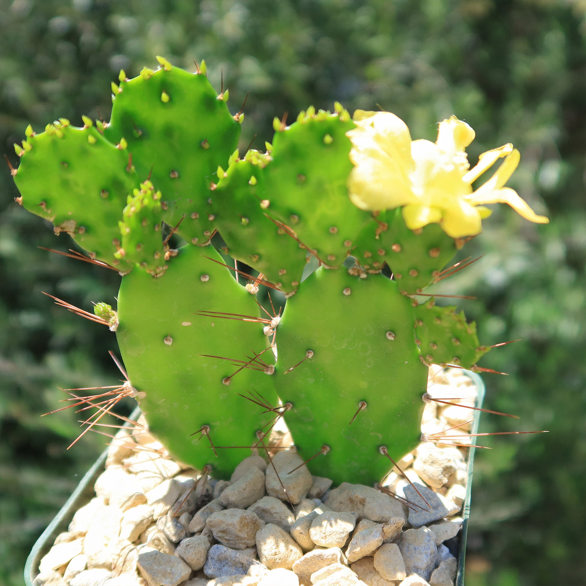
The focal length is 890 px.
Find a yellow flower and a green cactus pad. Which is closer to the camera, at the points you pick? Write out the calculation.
Yellow flower: pixel (429, 175), depth ≈ 17.9 cm
Green cactus pad: pixel (183, 366), depth ≈ 20.9 cm
Depths: 17.9 < 20.9
Answer: yellow flower
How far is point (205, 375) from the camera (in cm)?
21.2
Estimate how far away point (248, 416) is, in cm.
22.1
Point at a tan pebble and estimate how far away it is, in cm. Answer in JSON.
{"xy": [235, 527], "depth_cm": 19.9}
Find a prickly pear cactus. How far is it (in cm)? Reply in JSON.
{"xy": [292, 242], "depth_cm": 19.7}
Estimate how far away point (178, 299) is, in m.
0.205
